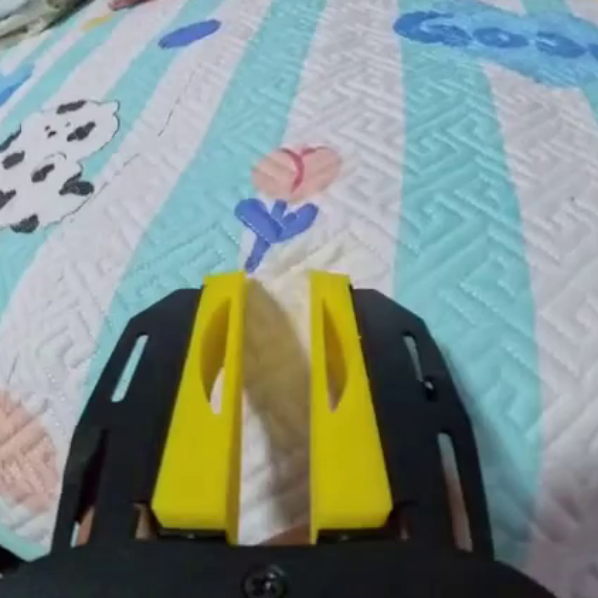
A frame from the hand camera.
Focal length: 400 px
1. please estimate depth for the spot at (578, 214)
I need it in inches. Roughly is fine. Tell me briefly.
That's 7 in.
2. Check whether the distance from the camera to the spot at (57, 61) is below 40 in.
Yes.
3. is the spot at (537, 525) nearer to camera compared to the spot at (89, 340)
Yes.
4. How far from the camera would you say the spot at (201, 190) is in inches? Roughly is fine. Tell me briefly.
The spot at (201, 190) sits about 8 in away.
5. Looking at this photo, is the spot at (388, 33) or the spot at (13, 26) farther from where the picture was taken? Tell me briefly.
The spot at (13, 26) is more distant.
